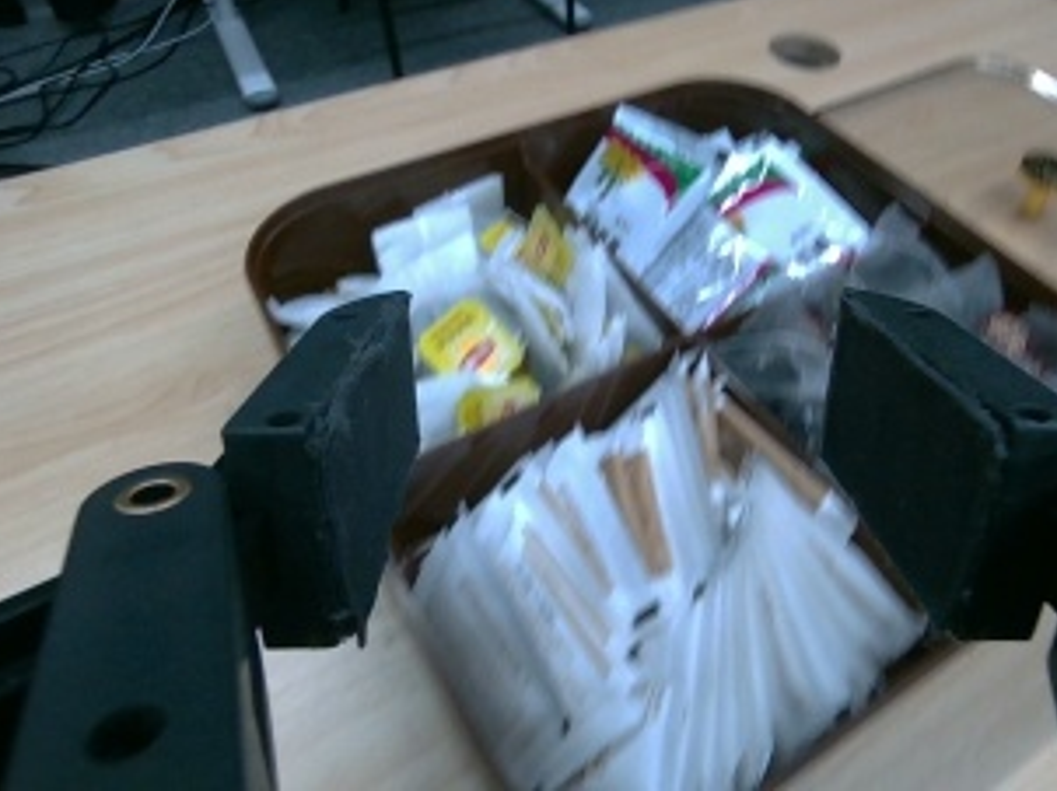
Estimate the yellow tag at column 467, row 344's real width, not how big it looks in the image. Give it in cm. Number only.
3.0
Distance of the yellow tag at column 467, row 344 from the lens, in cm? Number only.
27.2
